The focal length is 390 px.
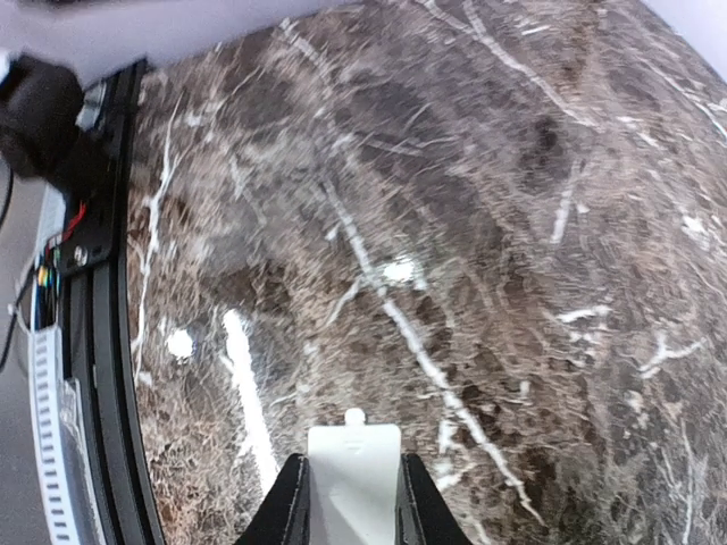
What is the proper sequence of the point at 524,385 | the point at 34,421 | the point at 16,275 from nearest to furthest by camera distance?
the point at 524,385 → the point at 34,421 → the point at 16,275

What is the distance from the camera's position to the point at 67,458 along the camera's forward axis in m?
0.228

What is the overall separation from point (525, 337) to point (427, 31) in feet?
1.063

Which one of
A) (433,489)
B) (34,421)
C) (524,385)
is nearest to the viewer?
(433,489)

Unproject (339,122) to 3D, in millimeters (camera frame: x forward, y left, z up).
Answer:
(314, 12, 129)

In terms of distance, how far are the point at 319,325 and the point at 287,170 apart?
13.0 centimetres

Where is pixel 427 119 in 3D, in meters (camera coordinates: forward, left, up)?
(0.303, -0.062, 0.128)

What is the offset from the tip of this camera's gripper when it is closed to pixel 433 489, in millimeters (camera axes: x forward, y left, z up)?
(-20, -17, 6)

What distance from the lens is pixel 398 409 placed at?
22.3 centimetres

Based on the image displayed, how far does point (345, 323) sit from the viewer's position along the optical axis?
0.248 metres

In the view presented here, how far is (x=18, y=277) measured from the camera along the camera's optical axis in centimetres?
30.4

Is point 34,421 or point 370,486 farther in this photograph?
point 34,421

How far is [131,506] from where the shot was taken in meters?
0.213

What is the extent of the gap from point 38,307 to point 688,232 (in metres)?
0.581

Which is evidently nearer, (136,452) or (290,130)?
(136,452)

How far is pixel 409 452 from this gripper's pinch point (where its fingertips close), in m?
0.136

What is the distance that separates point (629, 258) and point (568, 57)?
0.756 ft

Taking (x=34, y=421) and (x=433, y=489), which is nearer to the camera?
(x=433, y=489)

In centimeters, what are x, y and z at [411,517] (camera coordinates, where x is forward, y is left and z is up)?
(6.7, -1.2, -4.9)

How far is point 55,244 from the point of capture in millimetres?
308

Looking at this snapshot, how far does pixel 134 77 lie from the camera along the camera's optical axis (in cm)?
40.0

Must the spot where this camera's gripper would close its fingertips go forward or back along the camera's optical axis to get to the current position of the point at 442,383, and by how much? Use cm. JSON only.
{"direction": "forward", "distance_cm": 13.1}

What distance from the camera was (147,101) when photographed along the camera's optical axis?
14.72 inches

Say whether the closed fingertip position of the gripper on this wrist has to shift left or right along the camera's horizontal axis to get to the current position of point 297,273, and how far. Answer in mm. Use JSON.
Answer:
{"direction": "left", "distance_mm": 39}

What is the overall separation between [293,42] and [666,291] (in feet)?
1.392

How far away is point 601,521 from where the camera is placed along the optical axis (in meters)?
0.174

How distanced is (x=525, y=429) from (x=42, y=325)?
0.400 meters
